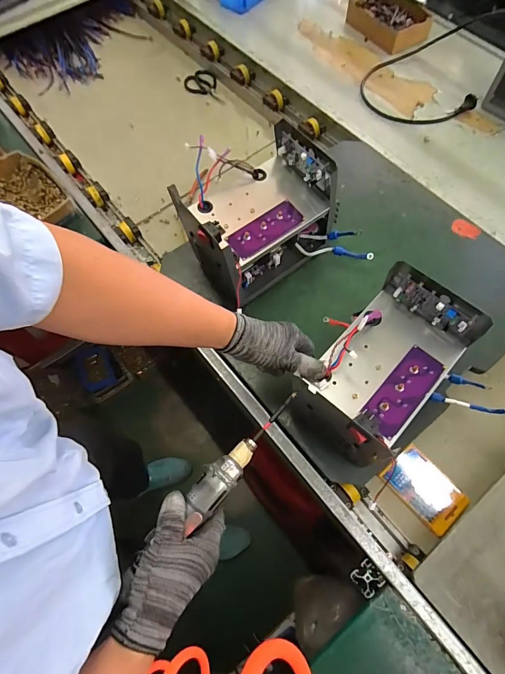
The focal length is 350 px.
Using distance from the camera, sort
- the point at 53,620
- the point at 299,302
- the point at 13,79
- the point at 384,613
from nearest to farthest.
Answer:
the point at 53,620 < the point at 384,613 < the point at 299,302 < the point at 13,79

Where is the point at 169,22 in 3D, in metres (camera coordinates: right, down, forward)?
(-0.262, -1.009, 1.279)

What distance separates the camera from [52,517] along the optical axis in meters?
0.279

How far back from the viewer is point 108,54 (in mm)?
1283

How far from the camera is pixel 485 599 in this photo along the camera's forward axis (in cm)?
44.7

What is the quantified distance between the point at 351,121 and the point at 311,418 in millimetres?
789

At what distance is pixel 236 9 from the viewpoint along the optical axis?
3.867 feet

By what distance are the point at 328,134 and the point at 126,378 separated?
42.97 inches

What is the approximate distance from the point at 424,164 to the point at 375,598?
0.904m

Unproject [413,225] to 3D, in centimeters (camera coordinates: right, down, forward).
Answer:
(35.0, -22.6, 74.9)

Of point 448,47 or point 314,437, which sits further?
point 448,47

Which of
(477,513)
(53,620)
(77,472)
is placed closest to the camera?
(53,620)

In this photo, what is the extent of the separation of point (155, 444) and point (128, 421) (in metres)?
0.143

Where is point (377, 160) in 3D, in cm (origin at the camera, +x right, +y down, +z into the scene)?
(29.9, -39.9, 84.2)

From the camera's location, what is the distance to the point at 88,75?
1.254 metres

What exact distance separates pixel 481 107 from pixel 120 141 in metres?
0.965

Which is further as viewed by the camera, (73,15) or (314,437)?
(73,15)

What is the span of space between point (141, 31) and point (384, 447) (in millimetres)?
1523

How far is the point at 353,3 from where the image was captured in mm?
1104

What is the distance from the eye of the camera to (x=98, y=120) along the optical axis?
1.109 m

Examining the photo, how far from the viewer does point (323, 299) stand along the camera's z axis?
0.682 m

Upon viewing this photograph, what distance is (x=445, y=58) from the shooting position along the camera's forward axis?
98.9cm

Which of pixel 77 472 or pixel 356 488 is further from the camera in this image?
pixel 356 488
